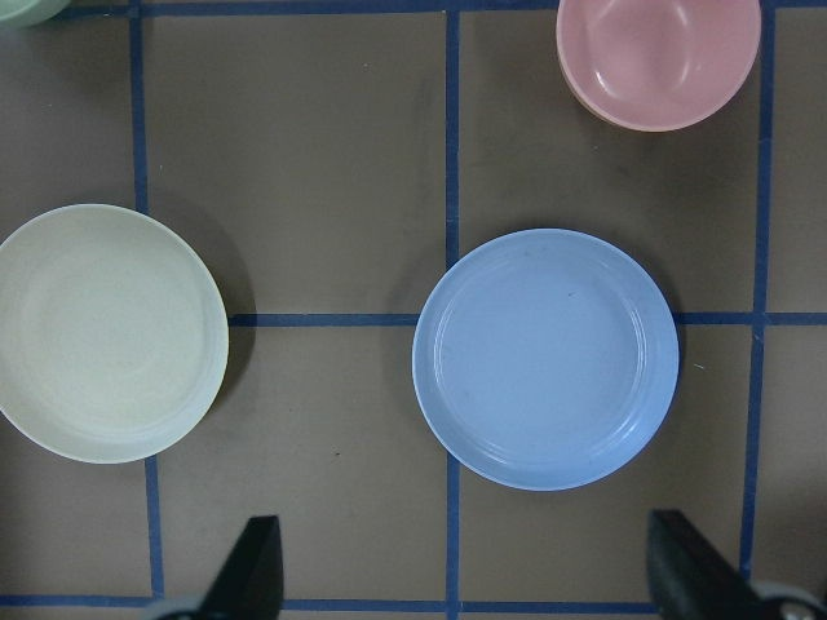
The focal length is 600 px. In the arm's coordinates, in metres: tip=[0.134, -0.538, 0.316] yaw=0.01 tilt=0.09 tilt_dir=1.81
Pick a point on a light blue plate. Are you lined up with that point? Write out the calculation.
Light blue plate: at (547, 339)
Going straight down, the gripper lands at: (441, 372)
Error right in the image ≈ 0.084 m
Error up in the image ≈ 0.025 m
Image right, in the arm's axes = (cos(yaw), sin(yaw)) = (cos(0.01), sin(0.01)) = (1.000, 0.010)
Image up, in the arm's axes = (-sin(yaw), cos(yaw)) = (-0.010, 1.000)
Move = error right × image right + error up × image up = 0.084 × (1.000, 0.010) + 0.025 × (-0.010, 1.000) = (0.084, 0.026) m
New position = tip + move = (0.134, -0.538) + (0.084, 0.026) = (0.218, -0.512) m
Distance to move = √(0.084² + 0.026²) = 0.088 m
Lined up (within 0.02 m)? 0.088 ≥ 0.02, so no
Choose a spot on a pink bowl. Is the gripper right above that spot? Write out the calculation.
Pink bowl: at (653, 65)
Going straight down, the gripper lands at: (441, 372)
Error right in the image ≈ 0.166 m
Error up in the image ≈ 0.232 m
Image right, in the arm's axes = (cos(yaw), sin(yaw)) = (cos(0.01), sin(0.01)) = (1.000, 0.010)
Image up, in the arm's axes = (-sin(yaw), cos(yaw)) = (-0.010, 1.000)
Move = error right × image right + error up × image up = 0.166 × (1.000, 0.010) + 0.232 × (-0.010, 1.000) = (0.164, 0.234) m
New position = tip + move = (0.134, -0.538) + (0.164, 0.234) = (0.298, -0.304) m
Distance to move = √(0.164² + 0.234²) = 0.286 m
Lined up (within 0.02 m)? 0.286 ≥ 0.02, so no
